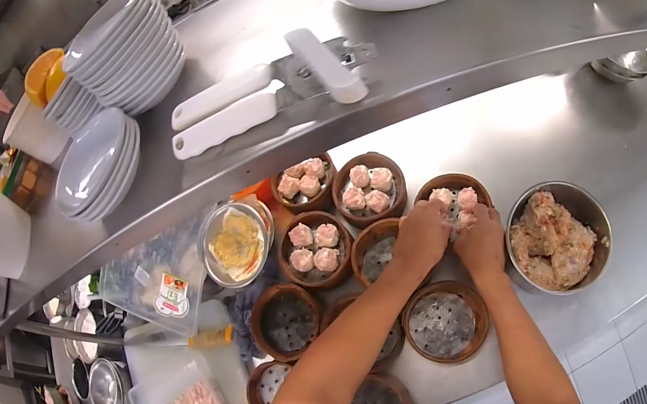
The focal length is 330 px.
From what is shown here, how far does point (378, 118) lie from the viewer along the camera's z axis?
0.797 ft

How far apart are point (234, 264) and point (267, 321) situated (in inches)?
5.64

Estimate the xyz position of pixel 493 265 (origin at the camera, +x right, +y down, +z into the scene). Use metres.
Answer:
(0.248, 0.095, 0.431)

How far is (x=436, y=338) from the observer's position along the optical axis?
0.51 meters

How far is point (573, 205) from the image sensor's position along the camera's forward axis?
51.1 cm

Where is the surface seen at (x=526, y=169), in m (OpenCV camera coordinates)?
(0.445, -0.077, 0.625)

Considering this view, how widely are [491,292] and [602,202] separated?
0.37m

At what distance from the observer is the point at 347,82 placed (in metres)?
0.19

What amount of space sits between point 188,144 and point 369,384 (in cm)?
48.9

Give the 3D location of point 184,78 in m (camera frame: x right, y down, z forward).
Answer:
(-0.159, -0.135, 0.324)

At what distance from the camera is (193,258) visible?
64.8 cm

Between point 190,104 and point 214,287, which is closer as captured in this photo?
point 190,104

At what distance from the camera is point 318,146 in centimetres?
26.1

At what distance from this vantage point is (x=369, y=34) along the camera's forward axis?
0.859ft

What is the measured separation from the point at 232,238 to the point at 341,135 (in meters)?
0.46

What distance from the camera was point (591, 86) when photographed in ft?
1.99

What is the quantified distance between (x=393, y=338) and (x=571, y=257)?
0.34 meters

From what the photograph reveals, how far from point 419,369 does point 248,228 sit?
0.43m

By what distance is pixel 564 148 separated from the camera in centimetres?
61.2
